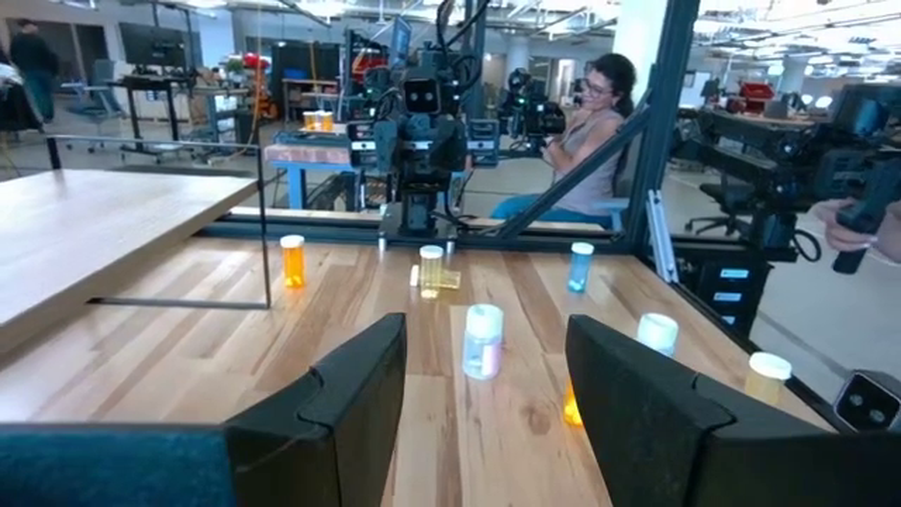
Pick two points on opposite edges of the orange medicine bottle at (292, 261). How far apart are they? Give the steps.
Real size: about 6.6 cm
Endpoints: (292, 235), (292, 288)
Size in the image = 288 - 235 = 53 px
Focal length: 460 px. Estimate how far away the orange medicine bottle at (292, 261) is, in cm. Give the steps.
Distance = focal length * real size / size in the image = 460 * 6.6 / 53 = 57.3 cm
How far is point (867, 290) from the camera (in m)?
2.795
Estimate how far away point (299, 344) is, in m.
0.447
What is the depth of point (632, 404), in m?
0.076
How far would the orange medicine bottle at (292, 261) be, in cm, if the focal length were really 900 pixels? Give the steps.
Distance = focal length * real size / size in the image = 900 * 6.6 / 53 = 112.1 cm
